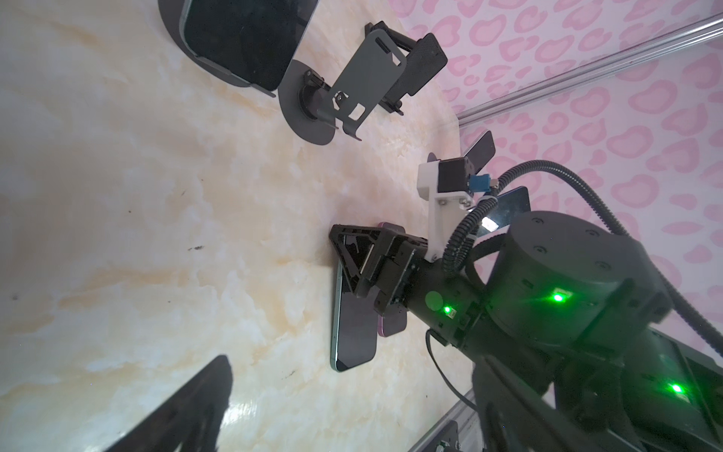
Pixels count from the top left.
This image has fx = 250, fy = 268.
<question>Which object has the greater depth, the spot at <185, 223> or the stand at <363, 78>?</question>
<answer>The stand at <363, 78> is deeper.</answer>
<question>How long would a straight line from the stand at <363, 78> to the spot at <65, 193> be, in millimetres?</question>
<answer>About 209 mm.</answer>
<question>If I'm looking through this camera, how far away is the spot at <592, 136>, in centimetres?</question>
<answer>62.3 cm.</answer>
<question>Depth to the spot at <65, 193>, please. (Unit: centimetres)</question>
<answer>About 13.2 cm from the camera.</answer>
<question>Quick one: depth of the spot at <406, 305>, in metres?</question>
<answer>Maybe 0.235 m.</answer>
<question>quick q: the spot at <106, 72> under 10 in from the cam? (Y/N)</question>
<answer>Y</answer>
